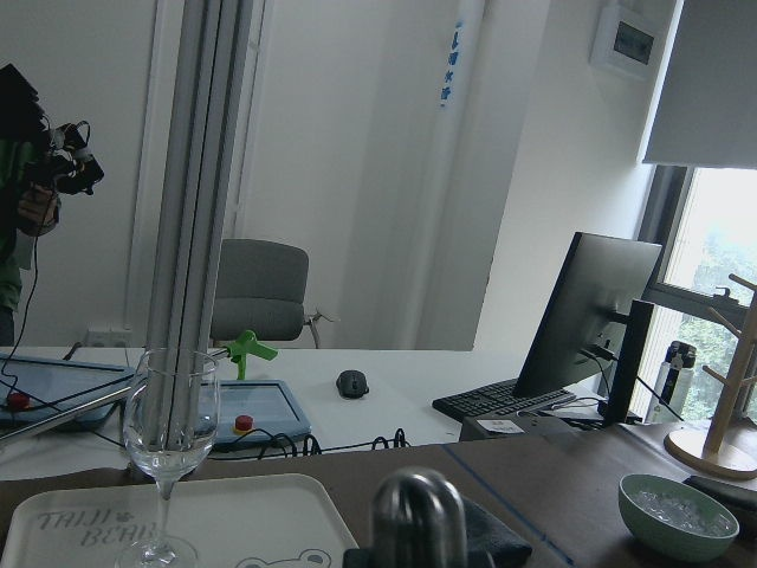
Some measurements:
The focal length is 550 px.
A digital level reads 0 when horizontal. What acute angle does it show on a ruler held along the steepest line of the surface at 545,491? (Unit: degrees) 0 degrees
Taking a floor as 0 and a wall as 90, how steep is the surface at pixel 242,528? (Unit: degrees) 1 degree
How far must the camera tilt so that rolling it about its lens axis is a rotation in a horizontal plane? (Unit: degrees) 78 degrees
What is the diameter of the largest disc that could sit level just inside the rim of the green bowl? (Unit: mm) 128 mm
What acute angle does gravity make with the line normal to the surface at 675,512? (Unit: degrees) 6 degrees
